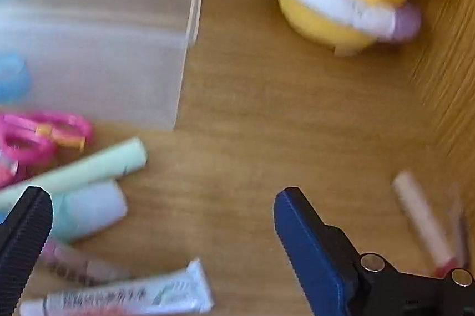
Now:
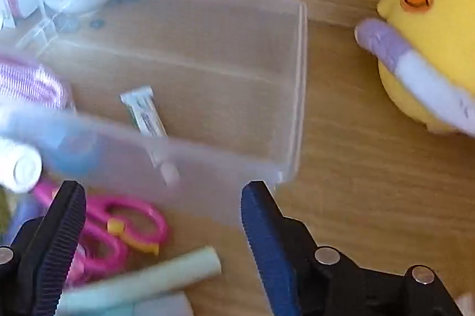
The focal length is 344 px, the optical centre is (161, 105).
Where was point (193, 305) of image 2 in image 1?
[125, 195]
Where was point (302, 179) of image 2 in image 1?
[216, 90]
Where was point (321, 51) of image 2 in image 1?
[228, 1]
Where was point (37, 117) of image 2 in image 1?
out of view
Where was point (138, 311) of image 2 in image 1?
[68, 200]
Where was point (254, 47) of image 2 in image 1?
out of view
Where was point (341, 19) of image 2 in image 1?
out of view
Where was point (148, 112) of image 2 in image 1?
hidden
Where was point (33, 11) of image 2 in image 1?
out of view
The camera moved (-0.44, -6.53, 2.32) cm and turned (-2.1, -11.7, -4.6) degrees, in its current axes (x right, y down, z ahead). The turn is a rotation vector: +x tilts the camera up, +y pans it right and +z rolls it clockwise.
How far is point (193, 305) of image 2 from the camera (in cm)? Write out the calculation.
Match in image 1: (125, 195)
Lens distortion: too large to triangulate
Estimated depth ≈ 16.6 cm
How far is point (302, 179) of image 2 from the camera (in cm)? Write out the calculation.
Match in image 1: (216, 90)
Lens distortion: too large to triangulate
Estimated depth ≈ 21.8 cm
